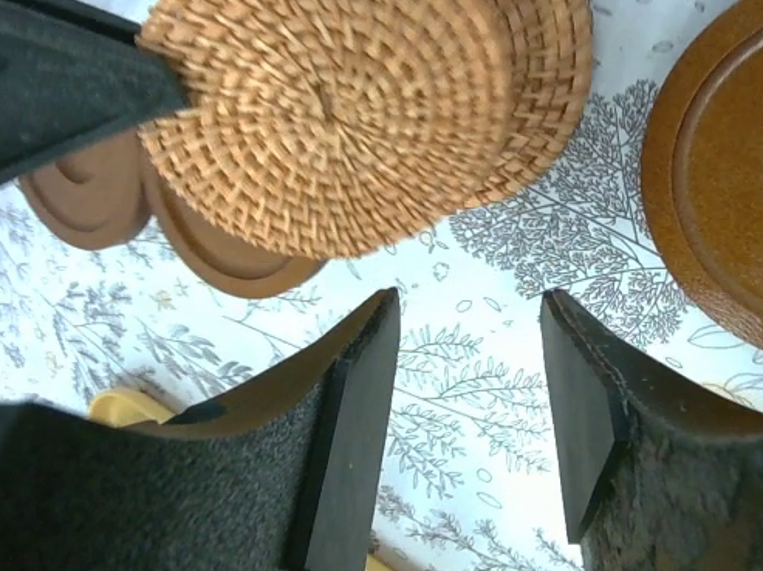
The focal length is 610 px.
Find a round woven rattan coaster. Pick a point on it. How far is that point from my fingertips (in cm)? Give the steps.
Where the fingertips would meet: pixel (470, 302), depth ≈ 14.9 cm
Round woven rattan coaster: pixel (341, 64), depth ≈ 14.0 cm
Forward = object depth - fingertip depth = 14.0 - 14.9 = -0.9 cm
Right of the fingertips ≈ -3.0 cm
Down from the fingertips ≈ -5.6 cm
Total distance = √(forward² + right² + down²) = √((-0.9)² + (-3.0)² + (-5.6)²) = 6.4 cm
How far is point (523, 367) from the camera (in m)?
0.23
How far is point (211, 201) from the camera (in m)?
0.16
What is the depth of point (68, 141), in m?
0.14
